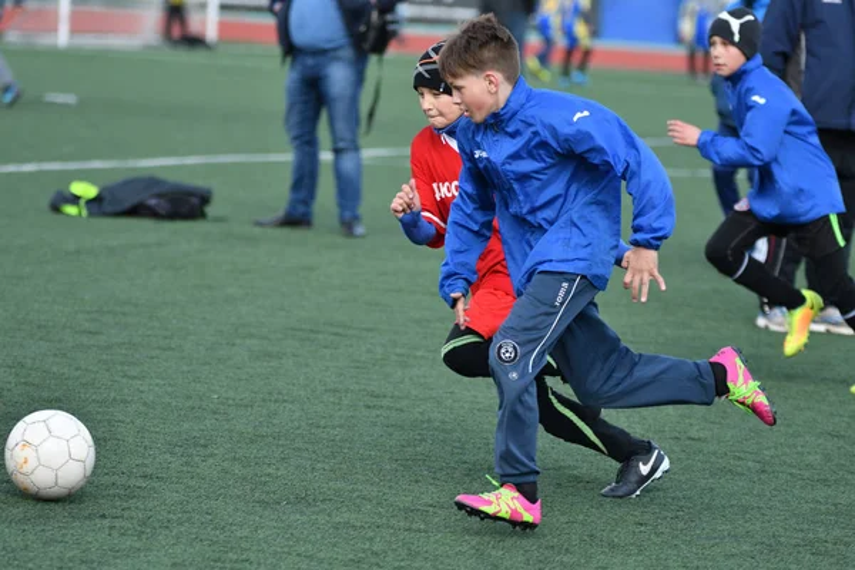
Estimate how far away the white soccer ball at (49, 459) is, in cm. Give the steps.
Edges: (3, 454), (95, 454)
True span ≈ 27.3 cm
Apparent span = 95 − 3 = 92 px
Focal length ≈ 2770 px
Depth = focal length × true span ÷ apparent span = 2770 × 27.3 ÷ 92 = 822.0 cm
